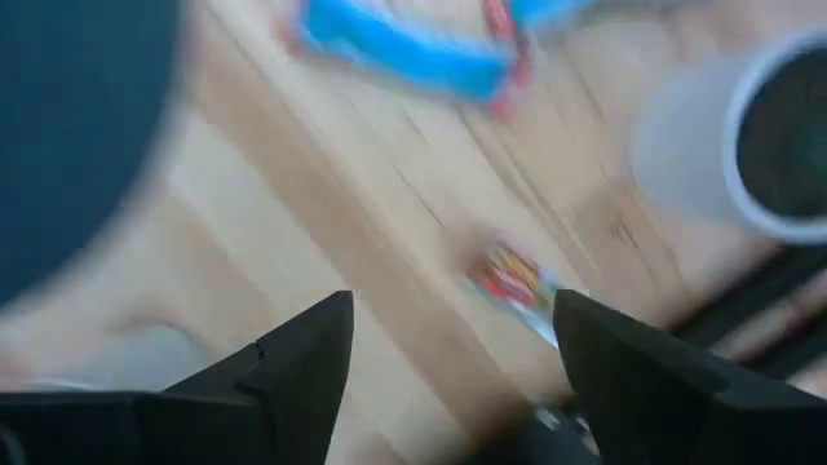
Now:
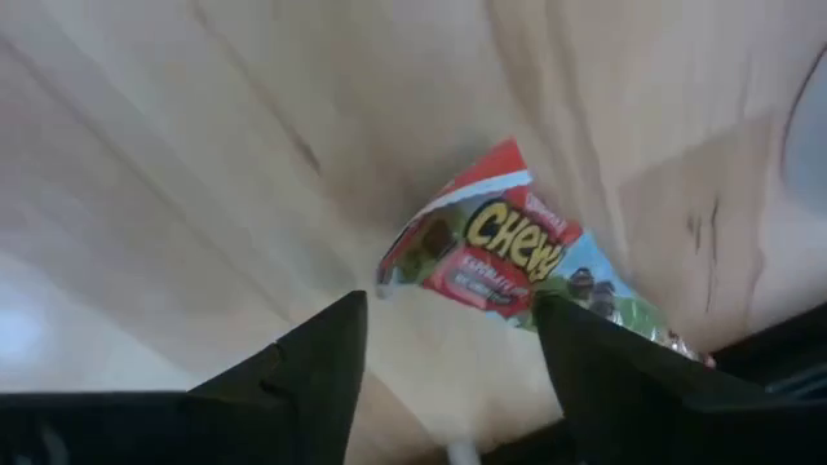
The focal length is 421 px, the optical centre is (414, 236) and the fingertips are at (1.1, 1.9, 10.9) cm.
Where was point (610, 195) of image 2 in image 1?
[561, 218]
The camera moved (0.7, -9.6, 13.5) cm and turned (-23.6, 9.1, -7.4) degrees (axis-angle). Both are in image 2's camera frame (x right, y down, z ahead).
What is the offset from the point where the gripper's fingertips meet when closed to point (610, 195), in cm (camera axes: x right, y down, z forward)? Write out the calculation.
Same point in image 1: (561, 218)
Lens distortion: small
With the camera's turn undone = (561, 218) rotated by (23.6, -9.1, 7.4) degrees = (512, 53)
Parallax in y = 53 - 195 = -142 px
Pixels from centre = 53 - 236 = -183 px
Depth = (focal length * move down - pixels from centre * move ahead) / parallax = (421 * (-9.6) - (-183) * 13.5) / (-142) = (-4041.6 - (-2470.5)) / (-142) = -1571.1 / (-142) = 11.1 cm
Right of the camera = (x - centre x) * depth / focal length = (610 - 414) * 11.1 / 421 = 5.2 cm
Down from the camera = (y - centre y) * depth / focal length = (195 - 236) * 11.1 / 421 = -1.1 cm
From the fingertips = (right, down, depth) - fingertips = (5.2, -1.1, 11.1) - (1.1, 1.9, 10.9) = (4.1, -3.0, 0.2) cm
Between the fingers? no
